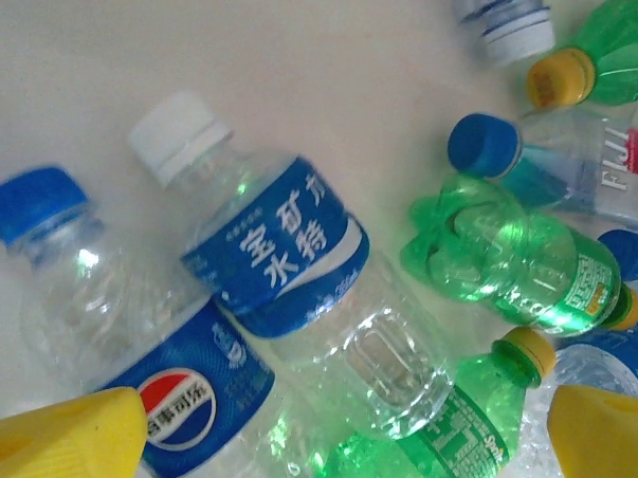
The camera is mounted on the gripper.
### Scanning the photo from top to bottom, which of the white-capped bottle located at (280, 254) or the yellow-capped green bottle located at (423, 439) would you reach first?
the white-capped bottle

### If this image were displayed normally, would the green bottle base-on located at (508, 259) show up on the left or right half?
right

### To line the white-capped bottle located at (280, 254) up horizontally with the yellow-capped green bottle located at (423, 439) in the image, which way should it not slide, left or right?
left

### Looking through the wrist camera, on which side of the gripper would you find the blue-capped bottle located at (138, 349): right or left?
left

### Which horizontal direction in the image must a gripper holding the green bottle base-on located at (508, 259) go to deliver it to the blue-capped bottle located at (138, 349), left or right?
left

### Counting pixel columns from the left edge, does the yellow-capped green bottle located at (423, 439) come after the middle column?
yes

